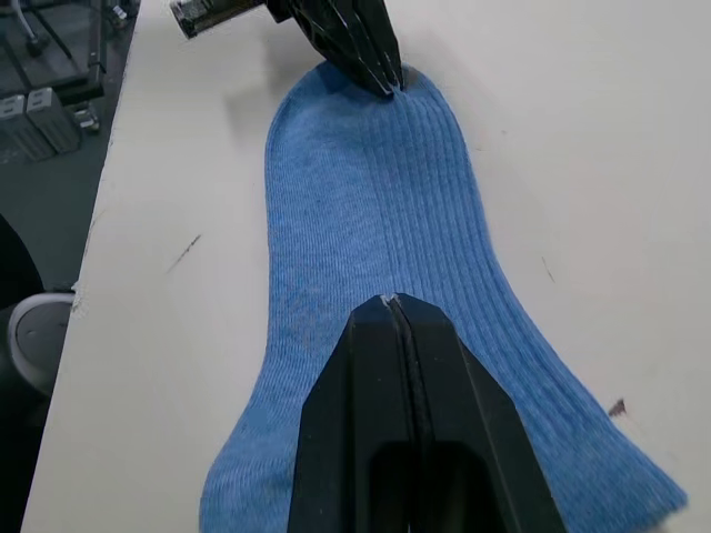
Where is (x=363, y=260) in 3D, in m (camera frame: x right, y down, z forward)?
(0.003, -0.001, 0.140)

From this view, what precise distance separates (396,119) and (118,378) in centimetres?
13.6

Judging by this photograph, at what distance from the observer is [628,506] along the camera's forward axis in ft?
0.295

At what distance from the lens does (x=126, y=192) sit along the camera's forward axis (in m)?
0.182

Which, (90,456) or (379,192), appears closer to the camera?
(90,456)

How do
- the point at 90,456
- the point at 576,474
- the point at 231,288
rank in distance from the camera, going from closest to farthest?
the point at 576,474, the point at 90,456, the point at 231,288

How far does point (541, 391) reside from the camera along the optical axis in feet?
0.357

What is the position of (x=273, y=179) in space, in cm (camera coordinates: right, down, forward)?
(-3.2, -3.3, 17.1)

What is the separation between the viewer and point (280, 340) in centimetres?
13.1

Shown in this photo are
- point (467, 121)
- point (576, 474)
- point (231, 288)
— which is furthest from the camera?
point (467, 121)

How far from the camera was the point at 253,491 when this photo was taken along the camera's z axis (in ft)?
0.337

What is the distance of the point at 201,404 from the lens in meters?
0.125

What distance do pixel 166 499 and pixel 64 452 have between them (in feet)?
0.122

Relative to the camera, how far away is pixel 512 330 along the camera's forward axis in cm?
12.1

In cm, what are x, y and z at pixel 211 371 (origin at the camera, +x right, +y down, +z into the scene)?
(-4.3, 3.3, 13.1)

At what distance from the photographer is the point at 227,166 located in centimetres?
18.3

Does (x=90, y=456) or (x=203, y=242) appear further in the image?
(x=203, y=242)

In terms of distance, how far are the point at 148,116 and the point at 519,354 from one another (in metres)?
0.200

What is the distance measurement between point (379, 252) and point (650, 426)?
0.286 feet

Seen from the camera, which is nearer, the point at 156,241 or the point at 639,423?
the point at 639,423

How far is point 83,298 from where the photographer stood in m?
0.153

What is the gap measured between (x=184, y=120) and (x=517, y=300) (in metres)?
0.170

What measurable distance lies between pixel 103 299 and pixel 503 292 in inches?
5.32
